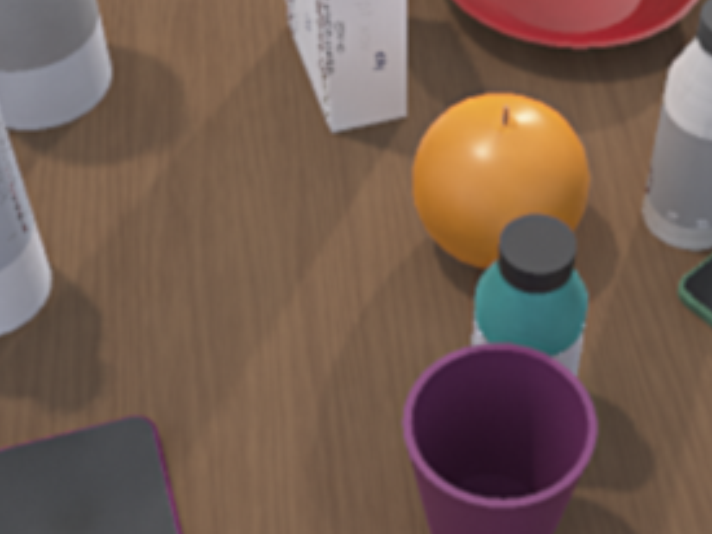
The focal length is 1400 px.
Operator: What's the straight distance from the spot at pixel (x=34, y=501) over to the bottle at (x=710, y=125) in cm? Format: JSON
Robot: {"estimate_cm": 33.1}
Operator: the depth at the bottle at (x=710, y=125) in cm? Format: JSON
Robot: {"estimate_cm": 61.4}
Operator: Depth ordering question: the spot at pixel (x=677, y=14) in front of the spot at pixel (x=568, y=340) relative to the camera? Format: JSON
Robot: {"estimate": false}
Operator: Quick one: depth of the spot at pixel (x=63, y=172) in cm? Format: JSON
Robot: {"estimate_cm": 72.2}
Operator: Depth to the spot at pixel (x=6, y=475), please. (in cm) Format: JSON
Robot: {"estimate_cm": 60.2}
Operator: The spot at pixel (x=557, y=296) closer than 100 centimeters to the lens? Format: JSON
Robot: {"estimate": true}
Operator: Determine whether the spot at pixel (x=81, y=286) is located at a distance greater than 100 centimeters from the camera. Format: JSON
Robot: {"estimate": false}
